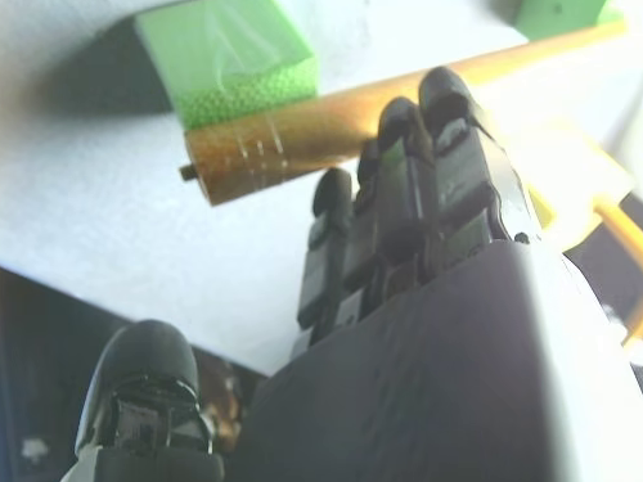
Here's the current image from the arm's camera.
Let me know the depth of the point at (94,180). About 0.25 m.
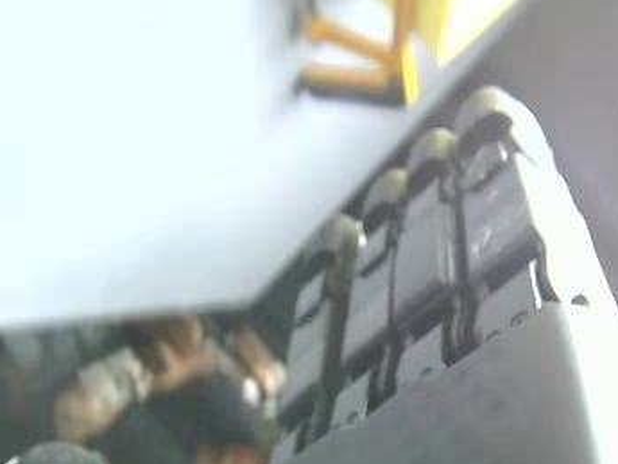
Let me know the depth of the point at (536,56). About 0.77 m.
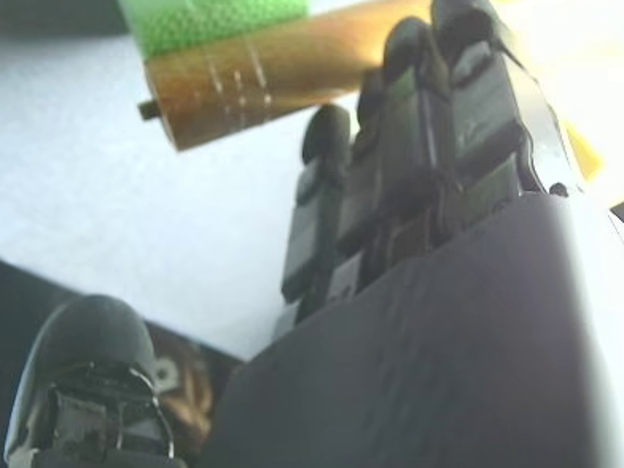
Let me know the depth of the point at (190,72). About 0.15 m.
